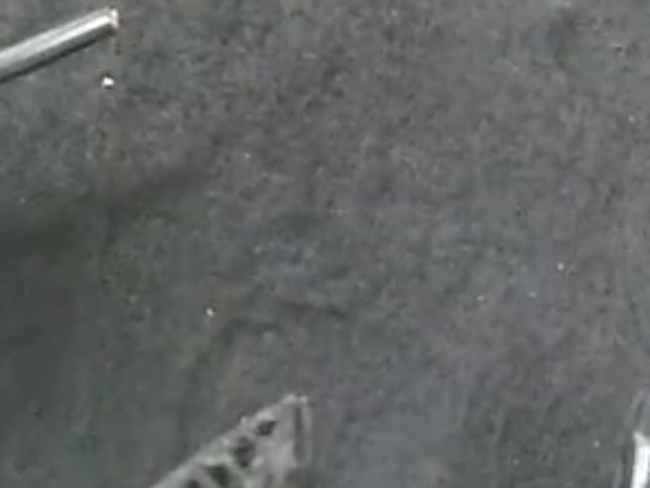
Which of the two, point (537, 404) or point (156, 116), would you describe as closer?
point (537, 404)

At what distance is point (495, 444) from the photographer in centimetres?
16.0

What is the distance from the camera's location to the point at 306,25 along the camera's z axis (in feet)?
0.60

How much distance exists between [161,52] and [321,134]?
1.29 inches

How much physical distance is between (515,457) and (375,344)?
0.097 feet

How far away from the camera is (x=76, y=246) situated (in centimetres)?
17.7

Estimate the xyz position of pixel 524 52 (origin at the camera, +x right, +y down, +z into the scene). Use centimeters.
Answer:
(3.5, -3.3, 17.7)

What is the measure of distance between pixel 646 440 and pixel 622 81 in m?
0.08

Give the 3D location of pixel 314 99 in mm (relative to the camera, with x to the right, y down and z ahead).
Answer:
(-2, -25, 179)

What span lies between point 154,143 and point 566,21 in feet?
0.25

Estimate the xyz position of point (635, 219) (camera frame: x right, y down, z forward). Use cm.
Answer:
(5.2, -0.4, 16.7)

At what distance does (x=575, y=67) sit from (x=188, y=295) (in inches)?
3.04

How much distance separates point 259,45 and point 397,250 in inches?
1.77

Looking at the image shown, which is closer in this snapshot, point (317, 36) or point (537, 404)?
point (537, 404)

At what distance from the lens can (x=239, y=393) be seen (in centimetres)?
16.8

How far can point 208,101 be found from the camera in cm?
18.1

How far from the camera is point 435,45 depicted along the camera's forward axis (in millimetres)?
179

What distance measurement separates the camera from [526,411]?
0.528 feet

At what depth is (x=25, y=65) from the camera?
17.5 cm

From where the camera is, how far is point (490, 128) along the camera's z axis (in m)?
0.17
